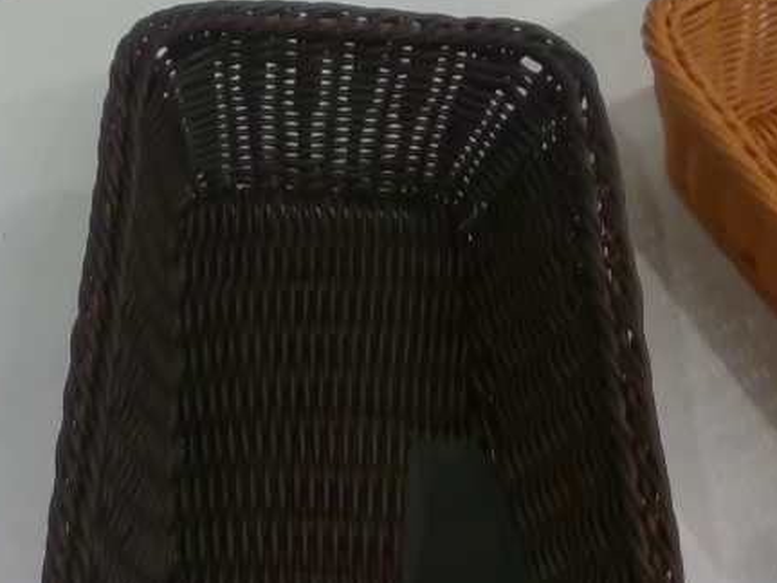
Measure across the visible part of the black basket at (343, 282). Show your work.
True size ~ 21.3 cm
Opposite edges: (71, 348), (646, 348)
Size in pixels = 646 - 71 = 575 px
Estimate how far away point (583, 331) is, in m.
0.430
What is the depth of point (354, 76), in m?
0.503
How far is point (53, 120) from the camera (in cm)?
58.4
